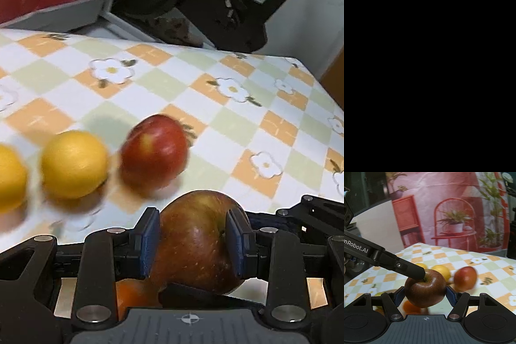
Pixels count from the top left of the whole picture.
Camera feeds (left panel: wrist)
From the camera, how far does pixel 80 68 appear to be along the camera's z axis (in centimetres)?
39.3

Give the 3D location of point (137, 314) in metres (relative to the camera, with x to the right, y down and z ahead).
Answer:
(-0.007, 0.030, 0.064)

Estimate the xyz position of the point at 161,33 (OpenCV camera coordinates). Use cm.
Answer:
(-5.5, -61.7, 140.1)

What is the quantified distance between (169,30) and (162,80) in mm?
1093

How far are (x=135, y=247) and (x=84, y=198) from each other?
0.186m

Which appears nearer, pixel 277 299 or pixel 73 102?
pixel 277 299

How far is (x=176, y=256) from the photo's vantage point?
156 mm

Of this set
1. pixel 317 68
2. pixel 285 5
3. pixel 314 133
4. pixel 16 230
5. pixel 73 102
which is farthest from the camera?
pixel 317 68

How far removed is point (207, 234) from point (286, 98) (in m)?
0.419

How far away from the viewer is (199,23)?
1.260m

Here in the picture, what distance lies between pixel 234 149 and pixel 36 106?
232 mm

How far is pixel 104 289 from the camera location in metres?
0.075

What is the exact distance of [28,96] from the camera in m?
0.335

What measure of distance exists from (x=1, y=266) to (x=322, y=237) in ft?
0.574

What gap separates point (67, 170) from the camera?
9.79 inches

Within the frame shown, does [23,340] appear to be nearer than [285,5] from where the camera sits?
Yes

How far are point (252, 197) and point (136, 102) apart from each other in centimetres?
17.3

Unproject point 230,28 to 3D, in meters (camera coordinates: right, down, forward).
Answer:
(0.220, -0.546, 1.166)

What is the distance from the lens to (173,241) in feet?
0.520

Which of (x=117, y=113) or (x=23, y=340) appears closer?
(x=23, y=340)

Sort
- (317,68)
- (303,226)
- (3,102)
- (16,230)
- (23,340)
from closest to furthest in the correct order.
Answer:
(23,340) → (303,226) → (16,230) → (3,102) → (317,68)

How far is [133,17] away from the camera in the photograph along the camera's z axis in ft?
4.403

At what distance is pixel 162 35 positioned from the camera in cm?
139.7
